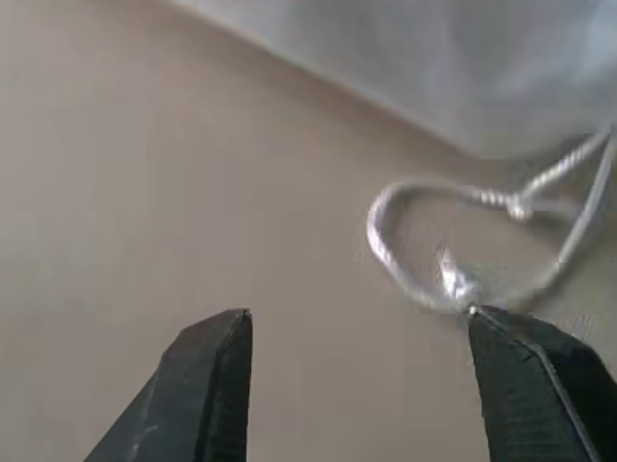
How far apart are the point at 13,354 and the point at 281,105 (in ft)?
0.302

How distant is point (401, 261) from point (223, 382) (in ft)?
0.273

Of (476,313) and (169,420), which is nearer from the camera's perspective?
(169,420)

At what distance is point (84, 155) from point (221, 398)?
0.315ft

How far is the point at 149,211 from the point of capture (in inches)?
5.63

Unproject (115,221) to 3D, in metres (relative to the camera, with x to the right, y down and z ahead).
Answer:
(-0.042, -0.002, 0.140)

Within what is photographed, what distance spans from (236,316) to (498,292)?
79 millimetres

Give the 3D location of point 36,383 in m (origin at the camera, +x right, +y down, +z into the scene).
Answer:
(-0.050, 0.028, 0.114)

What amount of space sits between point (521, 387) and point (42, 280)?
0.095m

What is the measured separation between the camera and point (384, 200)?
160mm

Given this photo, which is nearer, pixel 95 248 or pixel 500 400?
pixel 500 400

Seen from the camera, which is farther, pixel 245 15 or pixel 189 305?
pixel 245 15

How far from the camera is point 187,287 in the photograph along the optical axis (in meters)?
0.132

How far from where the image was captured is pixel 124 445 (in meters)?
0.064

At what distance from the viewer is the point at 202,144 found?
15.8 cm

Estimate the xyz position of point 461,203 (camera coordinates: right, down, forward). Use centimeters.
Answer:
(4.0, -0.7, 16.6)

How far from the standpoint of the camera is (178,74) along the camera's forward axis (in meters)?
0.170

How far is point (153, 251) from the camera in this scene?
0.137 metres

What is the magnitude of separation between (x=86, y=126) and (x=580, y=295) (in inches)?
5.03

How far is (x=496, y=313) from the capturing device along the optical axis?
95 millimetres

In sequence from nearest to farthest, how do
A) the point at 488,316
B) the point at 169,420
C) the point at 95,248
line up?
the point at 169,420 < the point at 488,316 < the point at 95,248

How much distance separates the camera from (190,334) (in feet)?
0.306

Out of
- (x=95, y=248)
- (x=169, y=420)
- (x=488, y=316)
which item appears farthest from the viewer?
(x=95, y=248)
